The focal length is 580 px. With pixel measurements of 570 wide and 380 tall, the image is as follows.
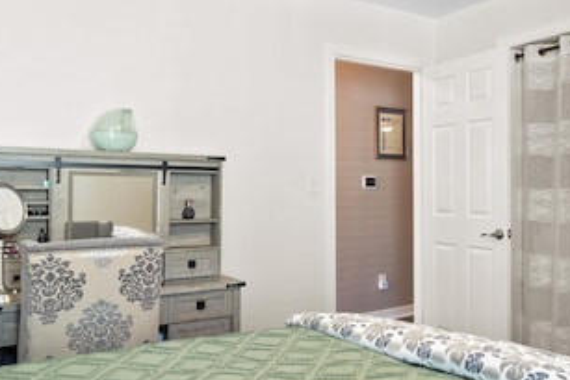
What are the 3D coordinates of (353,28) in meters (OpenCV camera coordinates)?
(0.48, -1.08, 3.91)

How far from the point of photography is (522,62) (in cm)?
353

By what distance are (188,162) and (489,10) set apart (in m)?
2.24

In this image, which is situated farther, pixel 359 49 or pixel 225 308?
pixel 359 49

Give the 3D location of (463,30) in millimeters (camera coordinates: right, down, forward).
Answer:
(1276, -1133, 3996)

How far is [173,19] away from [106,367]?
2.26m

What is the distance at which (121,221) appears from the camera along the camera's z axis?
3.05 m

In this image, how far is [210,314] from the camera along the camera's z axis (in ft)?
9.78

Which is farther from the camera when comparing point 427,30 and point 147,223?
point 427,30

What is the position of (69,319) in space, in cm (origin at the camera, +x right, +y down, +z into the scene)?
(-81, 51, 236)

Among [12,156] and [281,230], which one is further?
[281,230]

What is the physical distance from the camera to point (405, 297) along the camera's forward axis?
17.7 feet

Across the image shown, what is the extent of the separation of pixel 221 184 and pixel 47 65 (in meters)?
1.03

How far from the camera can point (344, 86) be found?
5.10 meters

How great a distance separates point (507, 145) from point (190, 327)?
2205mm

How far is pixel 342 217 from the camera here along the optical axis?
16.5ft

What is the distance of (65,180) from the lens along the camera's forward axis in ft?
9.65

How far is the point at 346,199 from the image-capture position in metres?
5.05

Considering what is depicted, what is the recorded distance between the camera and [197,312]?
295cm

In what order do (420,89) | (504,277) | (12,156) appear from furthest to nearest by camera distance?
(420,89) → (504,277) → (12,156)

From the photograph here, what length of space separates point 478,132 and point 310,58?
1.20 metres

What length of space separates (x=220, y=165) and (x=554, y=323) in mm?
2161

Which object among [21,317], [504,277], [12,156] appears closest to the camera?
[21,317]
